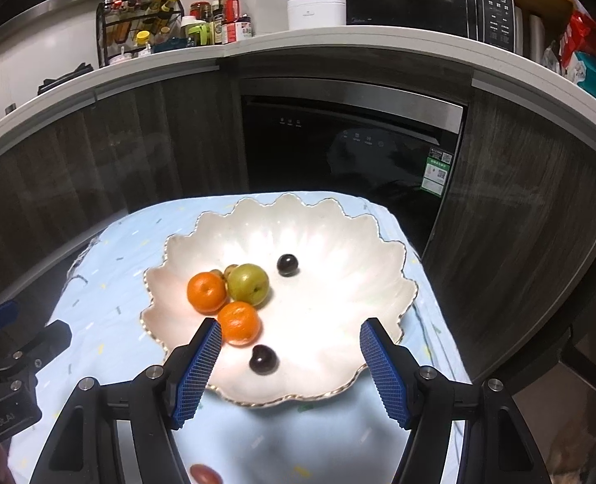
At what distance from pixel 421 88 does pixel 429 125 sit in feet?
0.217

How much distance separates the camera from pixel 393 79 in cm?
34.9

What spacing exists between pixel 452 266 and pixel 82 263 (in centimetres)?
70.4

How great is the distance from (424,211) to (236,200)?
367 millimetres

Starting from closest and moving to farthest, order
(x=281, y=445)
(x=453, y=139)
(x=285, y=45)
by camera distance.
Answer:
(x=281, y=445) < (x=453, y=139) < (x=285, y=45)

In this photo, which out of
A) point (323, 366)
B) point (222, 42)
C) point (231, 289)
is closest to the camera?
point (323, 366)

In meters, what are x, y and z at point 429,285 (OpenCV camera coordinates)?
(0.174, 0.056, 0.299)

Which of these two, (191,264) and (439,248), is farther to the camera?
(439,248)

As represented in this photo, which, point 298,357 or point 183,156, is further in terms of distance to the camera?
point 183,156

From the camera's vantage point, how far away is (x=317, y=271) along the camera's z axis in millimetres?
325

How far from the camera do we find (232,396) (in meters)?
0.151

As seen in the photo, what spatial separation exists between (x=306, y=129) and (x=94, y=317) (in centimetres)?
55.8

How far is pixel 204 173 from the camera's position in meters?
0.722

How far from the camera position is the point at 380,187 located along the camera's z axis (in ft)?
1.606

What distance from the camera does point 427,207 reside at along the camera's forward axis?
0.429 metres

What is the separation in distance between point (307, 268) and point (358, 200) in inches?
7.47

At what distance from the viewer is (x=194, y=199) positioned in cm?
49.0

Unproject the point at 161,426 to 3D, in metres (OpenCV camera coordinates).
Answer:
(-0.035, 0.047, 0.045)

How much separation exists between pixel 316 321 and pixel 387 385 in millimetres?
197

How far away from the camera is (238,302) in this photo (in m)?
0.245

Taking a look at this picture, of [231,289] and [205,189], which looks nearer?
[231,289]

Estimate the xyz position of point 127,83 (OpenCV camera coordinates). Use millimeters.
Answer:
(-403, -388, 411)

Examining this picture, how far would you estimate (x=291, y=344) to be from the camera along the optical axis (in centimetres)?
24.4
